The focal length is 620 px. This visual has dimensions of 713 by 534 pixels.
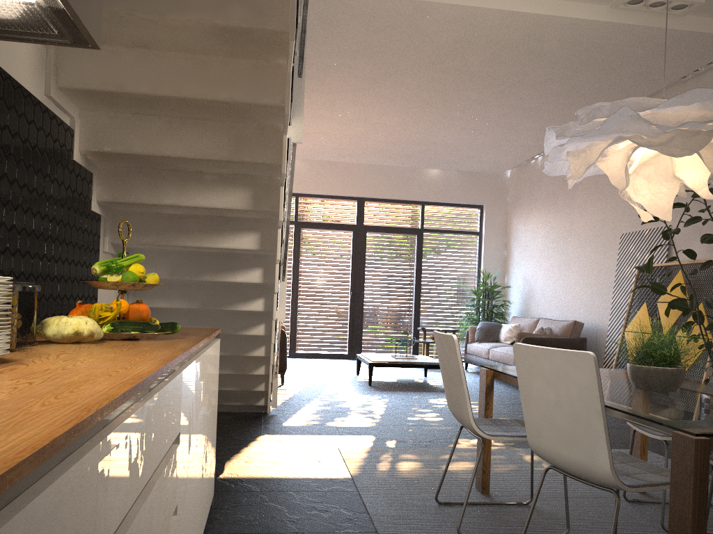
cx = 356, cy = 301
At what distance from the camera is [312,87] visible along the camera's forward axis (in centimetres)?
691

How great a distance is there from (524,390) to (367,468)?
173cm

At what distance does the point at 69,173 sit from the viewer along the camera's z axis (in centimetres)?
252

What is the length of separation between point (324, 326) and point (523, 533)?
8.70m

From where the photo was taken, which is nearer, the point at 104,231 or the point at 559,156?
the point at 559,156

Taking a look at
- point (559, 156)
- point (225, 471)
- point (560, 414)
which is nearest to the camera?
point (560, 414)

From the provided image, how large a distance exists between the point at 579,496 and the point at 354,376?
5.28 metres

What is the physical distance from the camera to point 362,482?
11.6ft

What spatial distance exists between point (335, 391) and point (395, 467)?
10.5 feet

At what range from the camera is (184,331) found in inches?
108

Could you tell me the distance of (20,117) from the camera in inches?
79.2

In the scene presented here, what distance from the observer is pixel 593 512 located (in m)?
3.20

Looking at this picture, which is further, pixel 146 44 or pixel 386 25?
pixel 386 25

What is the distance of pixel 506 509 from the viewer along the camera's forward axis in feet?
10.5

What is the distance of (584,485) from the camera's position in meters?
3.67

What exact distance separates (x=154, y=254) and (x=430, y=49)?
3551 mm

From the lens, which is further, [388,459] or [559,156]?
[388,459]

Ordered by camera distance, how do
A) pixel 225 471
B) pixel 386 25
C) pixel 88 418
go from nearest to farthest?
pixel 88 418, pixel 225 471, pixel 386 25

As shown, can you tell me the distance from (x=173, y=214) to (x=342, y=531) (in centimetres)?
180

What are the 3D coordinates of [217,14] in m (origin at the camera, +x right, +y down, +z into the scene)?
(-0.47, -0.98, 2.11)

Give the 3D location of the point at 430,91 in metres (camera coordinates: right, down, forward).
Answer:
(0.83, -2.33, 6.86)

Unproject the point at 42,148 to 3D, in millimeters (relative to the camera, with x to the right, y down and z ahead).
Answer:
(-1126, -547, 2209)

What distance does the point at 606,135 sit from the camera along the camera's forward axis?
2.54m
